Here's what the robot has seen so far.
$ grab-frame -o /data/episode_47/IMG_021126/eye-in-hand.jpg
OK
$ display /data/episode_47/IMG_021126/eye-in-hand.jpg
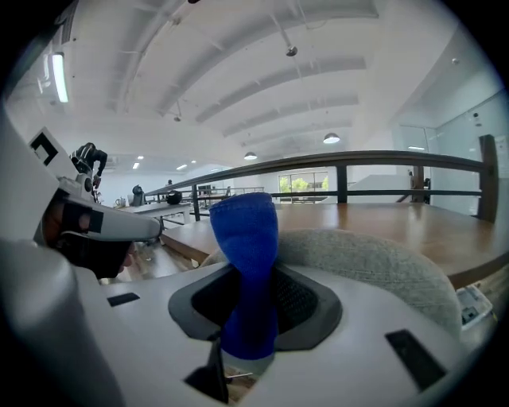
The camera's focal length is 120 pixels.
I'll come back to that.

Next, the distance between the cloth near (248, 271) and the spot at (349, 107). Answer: 17.4 feet
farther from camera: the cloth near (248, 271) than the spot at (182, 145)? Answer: no
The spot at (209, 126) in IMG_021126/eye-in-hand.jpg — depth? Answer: 14.5 feet
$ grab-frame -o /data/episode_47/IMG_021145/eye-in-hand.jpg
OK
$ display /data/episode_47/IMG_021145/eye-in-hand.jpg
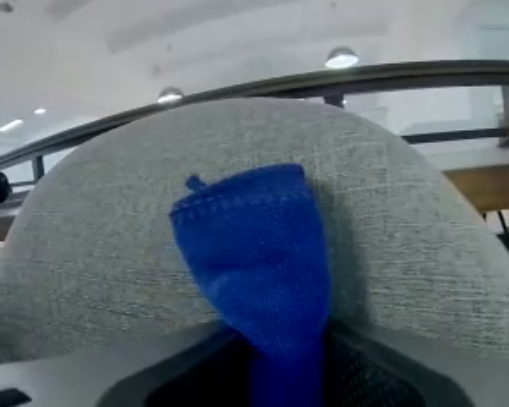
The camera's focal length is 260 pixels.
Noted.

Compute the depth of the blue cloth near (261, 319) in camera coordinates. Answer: 0.3 feet
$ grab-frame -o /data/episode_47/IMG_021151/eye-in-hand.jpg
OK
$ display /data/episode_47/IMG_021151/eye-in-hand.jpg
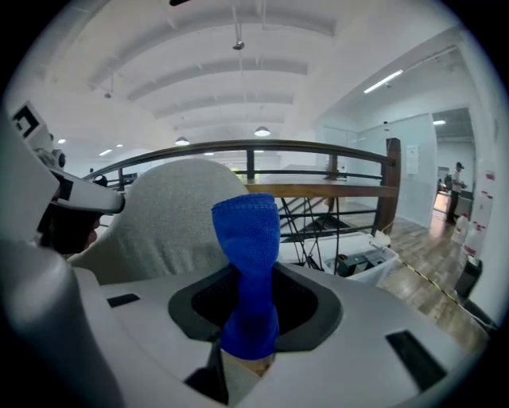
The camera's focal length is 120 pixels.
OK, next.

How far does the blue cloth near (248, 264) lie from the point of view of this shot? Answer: 0.3 feet
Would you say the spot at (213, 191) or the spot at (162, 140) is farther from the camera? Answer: the spot at (162, 140)
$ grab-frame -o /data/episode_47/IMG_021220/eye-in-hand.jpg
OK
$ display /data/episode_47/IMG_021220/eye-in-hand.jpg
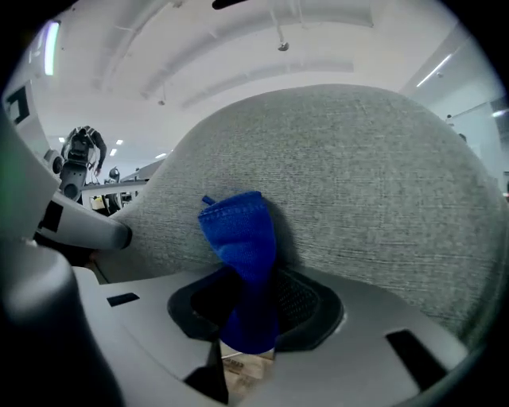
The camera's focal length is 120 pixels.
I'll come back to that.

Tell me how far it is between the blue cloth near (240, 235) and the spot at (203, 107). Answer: 17.5 feet
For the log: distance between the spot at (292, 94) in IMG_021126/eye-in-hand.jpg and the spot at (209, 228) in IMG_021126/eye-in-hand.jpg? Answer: 14.7 feet
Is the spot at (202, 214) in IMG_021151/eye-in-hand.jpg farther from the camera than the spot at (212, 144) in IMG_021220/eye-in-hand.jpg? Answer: yes
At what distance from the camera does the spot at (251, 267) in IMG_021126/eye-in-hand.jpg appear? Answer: 0.3 feet
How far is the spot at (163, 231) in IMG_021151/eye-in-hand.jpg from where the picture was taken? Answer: 0.6 feet
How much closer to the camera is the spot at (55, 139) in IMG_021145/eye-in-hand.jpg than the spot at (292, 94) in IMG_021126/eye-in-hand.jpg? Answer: 6.0 feet
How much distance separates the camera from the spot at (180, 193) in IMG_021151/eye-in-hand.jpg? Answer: 0.6 feet
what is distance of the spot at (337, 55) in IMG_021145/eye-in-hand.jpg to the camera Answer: 11.6 feet
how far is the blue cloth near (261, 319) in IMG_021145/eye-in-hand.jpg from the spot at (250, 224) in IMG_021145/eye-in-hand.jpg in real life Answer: 0.1 feet
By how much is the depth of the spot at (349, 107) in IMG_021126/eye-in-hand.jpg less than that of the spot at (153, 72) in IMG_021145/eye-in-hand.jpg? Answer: 9.7 feet
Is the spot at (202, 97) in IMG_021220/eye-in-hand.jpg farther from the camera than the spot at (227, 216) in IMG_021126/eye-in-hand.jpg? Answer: yes
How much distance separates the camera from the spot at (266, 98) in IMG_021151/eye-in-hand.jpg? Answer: 11.5 feet
